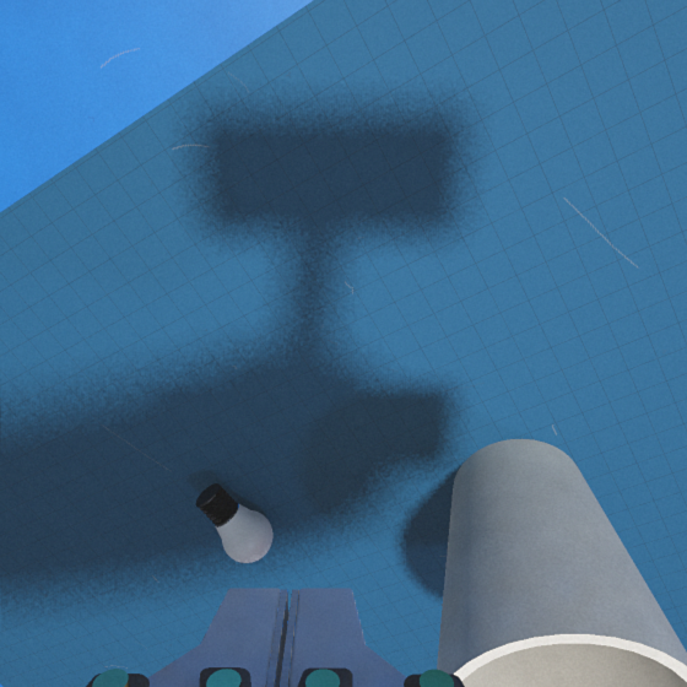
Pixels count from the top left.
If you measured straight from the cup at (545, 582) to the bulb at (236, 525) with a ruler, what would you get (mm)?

It's about 122 millimeters.

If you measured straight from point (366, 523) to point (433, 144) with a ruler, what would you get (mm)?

It's about 149 millimeters.

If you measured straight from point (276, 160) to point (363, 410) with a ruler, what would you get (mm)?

It's about 93 millimeters.

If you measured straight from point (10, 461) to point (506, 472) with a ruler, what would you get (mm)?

It's about 197 millimeters.

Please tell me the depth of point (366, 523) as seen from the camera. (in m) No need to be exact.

It's about 0.25 meters away.

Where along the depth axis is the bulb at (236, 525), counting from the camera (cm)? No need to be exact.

Estimated at 24 centimeters.

